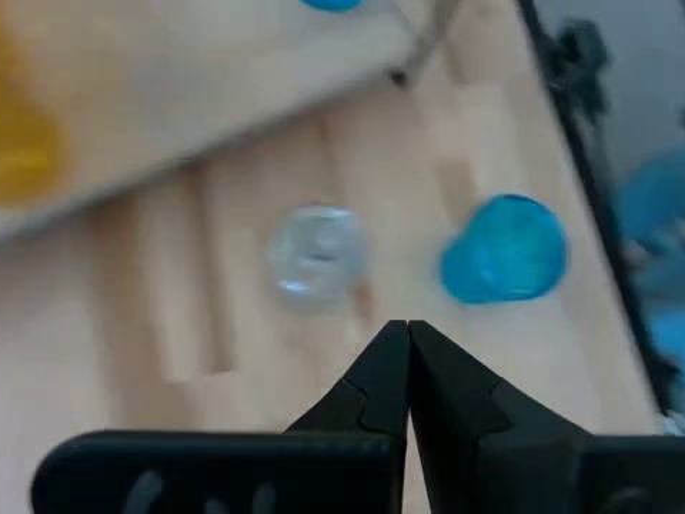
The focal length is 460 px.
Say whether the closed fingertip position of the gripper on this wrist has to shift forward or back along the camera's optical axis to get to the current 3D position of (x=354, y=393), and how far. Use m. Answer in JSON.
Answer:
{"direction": "back", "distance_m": 0.040}

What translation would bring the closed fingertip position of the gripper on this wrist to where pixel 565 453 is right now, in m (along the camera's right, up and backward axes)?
(0.002, 0.003, 0.071)

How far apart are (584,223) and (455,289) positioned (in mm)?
151

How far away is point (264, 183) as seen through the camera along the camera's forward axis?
1.179 ft

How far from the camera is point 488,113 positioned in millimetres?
413

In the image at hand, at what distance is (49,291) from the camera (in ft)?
1.03

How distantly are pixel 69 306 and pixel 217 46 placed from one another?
20.5cm

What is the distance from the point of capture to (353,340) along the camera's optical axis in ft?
1.11

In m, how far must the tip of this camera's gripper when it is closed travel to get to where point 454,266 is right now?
0.23

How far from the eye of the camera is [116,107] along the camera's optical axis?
12.18 inches

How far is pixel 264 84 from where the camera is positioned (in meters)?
0.33

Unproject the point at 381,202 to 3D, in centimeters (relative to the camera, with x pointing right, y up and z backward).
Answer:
(3.2, 4.4, -37.2)

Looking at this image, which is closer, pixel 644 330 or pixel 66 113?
pixel 66 113

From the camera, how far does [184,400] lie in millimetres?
311

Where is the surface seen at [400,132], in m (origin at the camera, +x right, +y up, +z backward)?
(0.050, 0.106, -0.392)

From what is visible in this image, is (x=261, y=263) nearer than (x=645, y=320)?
Yes

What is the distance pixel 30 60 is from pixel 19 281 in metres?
0.14

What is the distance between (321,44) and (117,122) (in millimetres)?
155

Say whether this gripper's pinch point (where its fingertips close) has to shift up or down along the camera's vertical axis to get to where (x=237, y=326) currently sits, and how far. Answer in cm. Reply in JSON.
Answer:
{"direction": "down", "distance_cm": 2.9}

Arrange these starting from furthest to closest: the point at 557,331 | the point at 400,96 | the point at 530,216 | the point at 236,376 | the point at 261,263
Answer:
the point at 400,96, the point at 557,331, the point at 261,263, the point at 236,376, the point at 530,216

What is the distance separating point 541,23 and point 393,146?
220mm

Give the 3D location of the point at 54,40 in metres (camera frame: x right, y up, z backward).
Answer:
(-0.189, 0.142, -0.314)

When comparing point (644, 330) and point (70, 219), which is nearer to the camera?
point (70, 219)

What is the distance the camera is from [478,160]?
398 millimetres

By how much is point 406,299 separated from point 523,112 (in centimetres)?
21.5

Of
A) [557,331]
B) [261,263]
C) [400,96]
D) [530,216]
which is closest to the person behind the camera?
[530,216]

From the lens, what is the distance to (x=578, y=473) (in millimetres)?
36
